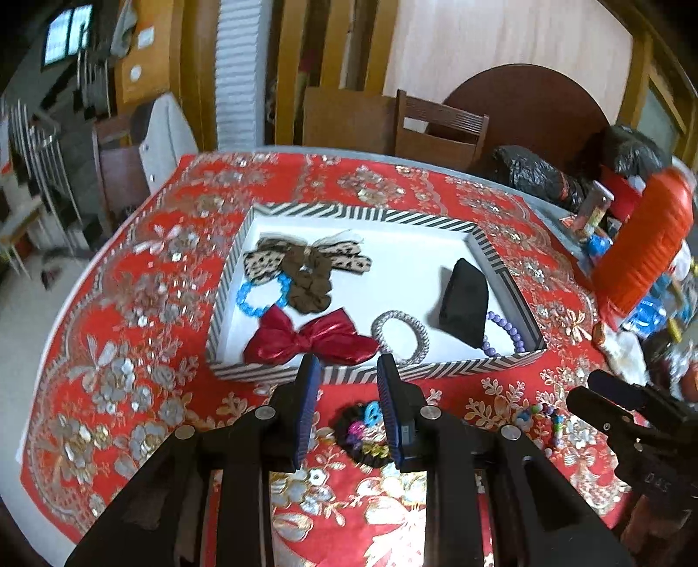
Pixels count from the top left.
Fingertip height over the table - 9.6 centimetres
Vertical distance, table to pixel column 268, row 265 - 1.8 centimetres
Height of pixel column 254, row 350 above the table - 2.4 centimetres
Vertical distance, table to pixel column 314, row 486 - 0.0 centimetres
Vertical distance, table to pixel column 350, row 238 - 2.6 centimetres
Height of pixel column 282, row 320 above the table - 2.4 centimetres
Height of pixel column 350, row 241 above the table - 2.5 centimetres
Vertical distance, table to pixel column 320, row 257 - 2.3 centimetres
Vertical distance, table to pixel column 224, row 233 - 0.0 centimetres
